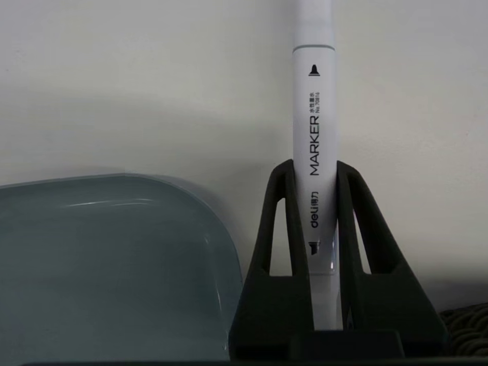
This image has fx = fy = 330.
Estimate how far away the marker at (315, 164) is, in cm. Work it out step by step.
True size ≈ 1.5 cm
Edges: (294, 164), (336, 164)
Size in pixels = 336 - 294 = 42 px
Distance from the camera = focal length * true size / size in pixels = 330 * 1.5 / 42 = 11.8 cm
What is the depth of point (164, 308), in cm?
15.3
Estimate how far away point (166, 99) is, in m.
0.147
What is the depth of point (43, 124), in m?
0.140
